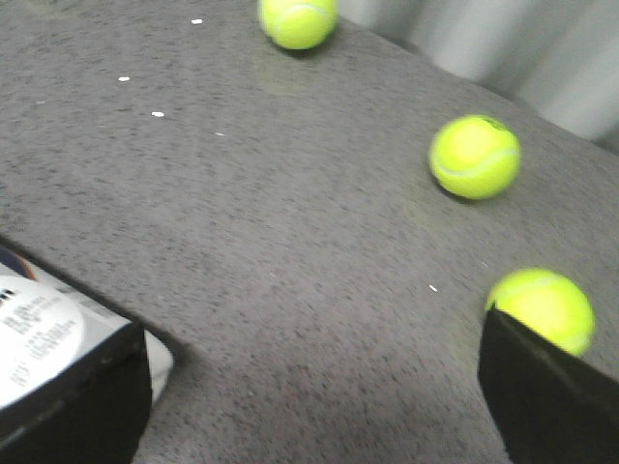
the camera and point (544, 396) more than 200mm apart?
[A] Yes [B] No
B
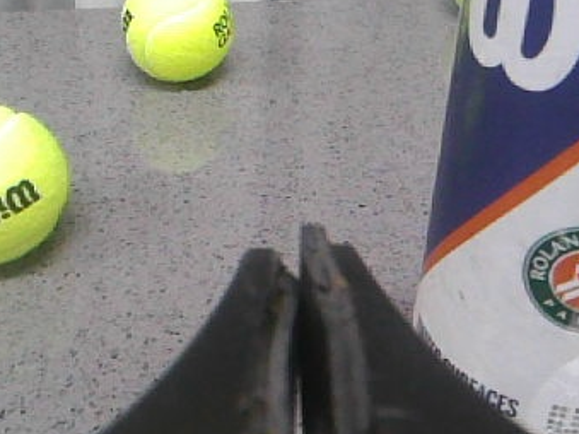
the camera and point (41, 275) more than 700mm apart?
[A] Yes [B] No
B
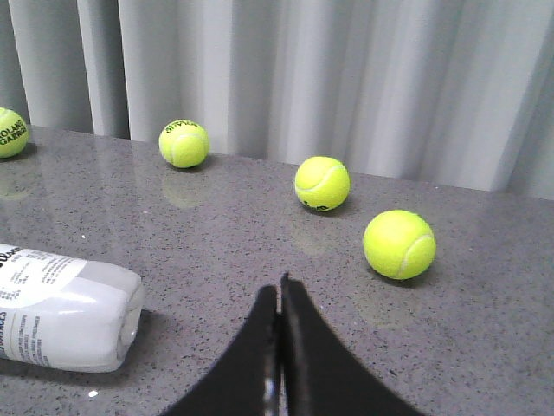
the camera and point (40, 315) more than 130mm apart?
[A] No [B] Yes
B
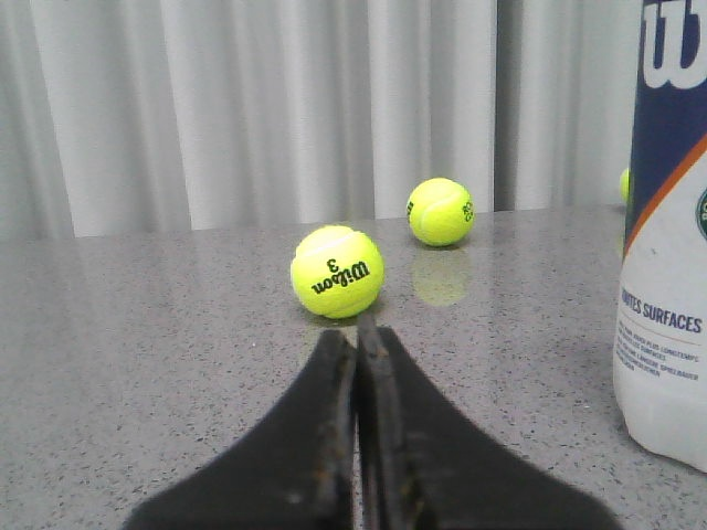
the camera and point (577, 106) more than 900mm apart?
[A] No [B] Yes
A
